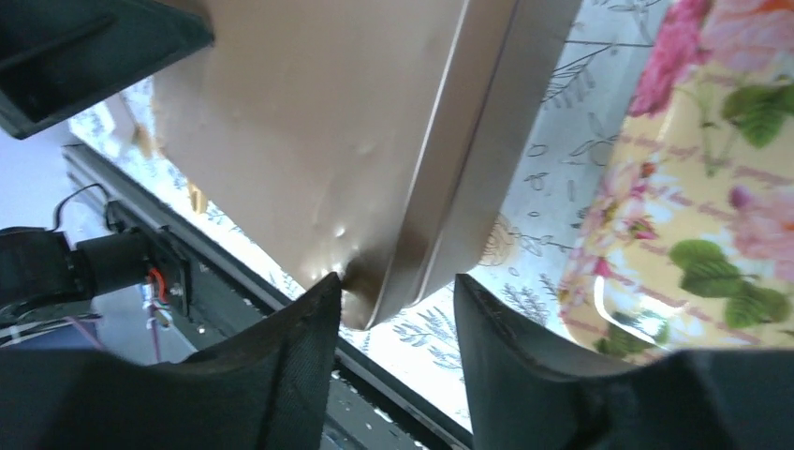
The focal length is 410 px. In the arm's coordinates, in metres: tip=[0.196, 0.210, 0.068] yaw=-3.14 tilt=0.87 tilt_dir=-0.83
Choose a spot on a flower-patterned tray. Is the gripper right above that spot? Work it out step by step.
Flower-patterned tray: pixel (679, 276)
Where the gripper would land: (398, 279)
Gap right in the picture: about 0.081 m
Gap up in the picture: about 0.002 m
Picture right, in the arm's axes = (cos(yaw), sin(yaw)) = (cos(-3.14), sin(-3.14)) = (-1.000, -0.002)
Picture up, in the arm's axes = (-sin(yaw), cos(yaw)) = (0.002, -1.000)
Move = gap right * picture right + gap up * picture up = 0.081 * (-1.000, -0.002) + 0.002 * (0.002, -1.000) = (-0.081, -0.002) m
Goal = tip + move = (0.196, 0.210) + (-0.081, -0.002) = (0.115, 0.208) m
Length of the move = sqrt((-0.081)^2 + (-0.002)^2) = 0.081 m
Lined up (within 0.02 m)? 0.081 >= 0.02, so no
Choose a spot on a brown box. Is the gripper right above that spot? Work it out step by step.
Brown box: pixel (345, 119)
Where the gripper would land: (398, 279)
Gap right in the picture: about -0.015 m
Gap up in the picture: about 0.057 m
Picture right, in the arm's axes = (cos(yaw), sin(yaw)) = (cos(-3.14), sin(-3.14)) = (-1.000, -0.002)
Picture up, in the arm's axes = (-sin(yaw), cos(yaw)) = (0.002, -1.000)
Move = gap right * picture right + gap up * picture up = -0.015 * (-1.000, -0.002) + 0.057 * (0.002, -1.000) = (0.015, -0.057) m
Goal = tip + move = (0.196, 0.210) + (0.015, -0.057) = (0.211, 0.153) m
Length of the move = sqrt(0.015^2 + (-0.057)^2) = 0.059 m
Lined up (within 0.02 m)? 0.059 >= 0.02, so no
